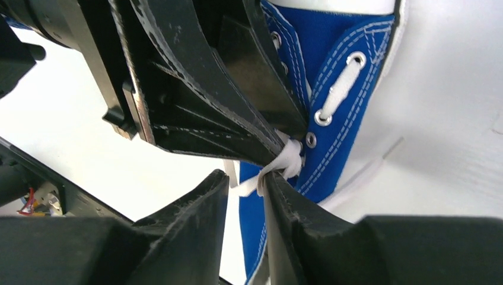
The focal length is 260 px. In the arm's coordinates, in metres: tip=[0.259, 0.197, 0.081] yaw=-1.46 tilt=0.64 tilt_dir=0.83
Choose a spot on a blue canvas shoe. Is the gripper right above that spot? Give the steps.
Blue canvas shoe: pixel (336, 37)
Spot straight below the gripper: (284, 133)
Offset right in the picture ≈ 0.036 m
Offset up in the picture ≈ 0.073 m
Picture right, in the arm's axes = (cos(yaw), sin(yaw)) = (cos(-1.46), sin(-1.46)) = (0.111, -0.994)
Picture up, in the arm's axes = (-sin(yaw), cos(yaw)) = (0.994, 0.111)
Move = offset right * picture right + offset up * picture up = 0.036 * (0.111, -0.994) + 0.073 * (0.994, 0.111) = (0.077, -0.028) m
New position = tip + move = (0.259, 0.197) + (0.077, -0.028) = (0.336, 0.169) m
Distance to move = sqrt(0.077^2 + (-0.028)^2) = 0.082 m
Lined up (within 0.02 m)? 0.082 >= 0.02, so no
